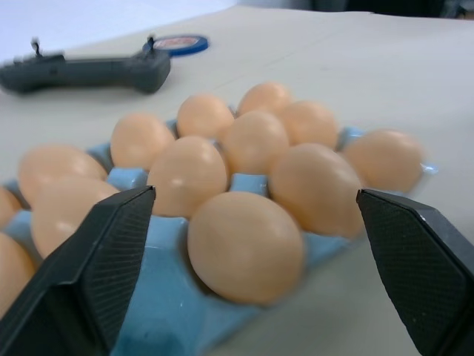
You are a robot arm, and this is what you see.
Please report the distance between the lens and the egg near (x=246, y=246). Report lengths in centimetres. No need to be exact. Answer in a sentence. Relative to the camera, the egg near (x=246, y=246) sits at a depth of 10 centimetres.
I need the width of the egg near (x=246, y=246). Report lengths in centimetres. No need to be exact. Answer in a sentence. Edge to edge, the egg near (x=246, y=246) spans 5 centimetres.
